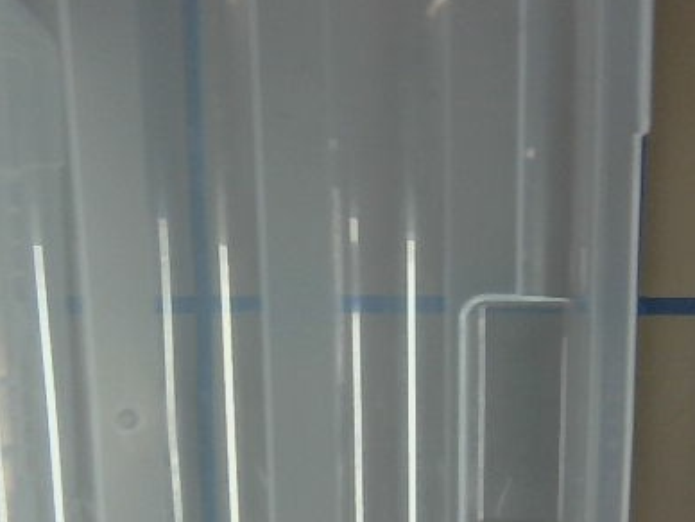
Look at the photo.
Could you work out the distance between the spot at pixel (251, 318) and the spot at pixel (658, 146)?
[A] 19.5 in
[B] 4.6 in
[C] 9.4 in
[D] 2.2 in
C
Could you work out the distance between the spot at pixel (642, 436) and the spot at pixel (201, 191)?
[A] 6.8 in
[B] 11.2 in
B
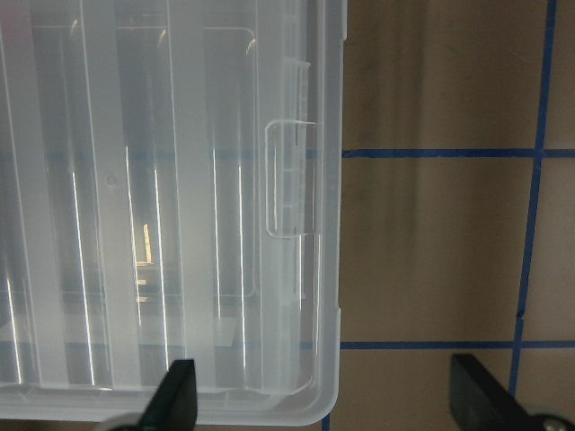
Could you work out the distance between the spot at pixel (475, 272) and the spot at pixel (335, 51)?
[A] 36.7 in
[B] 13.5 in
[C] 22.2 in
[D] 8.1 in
B
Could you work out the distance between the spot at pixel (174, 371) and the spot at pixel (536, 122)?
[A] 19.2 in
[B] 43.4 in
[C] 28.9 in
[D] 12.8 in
A
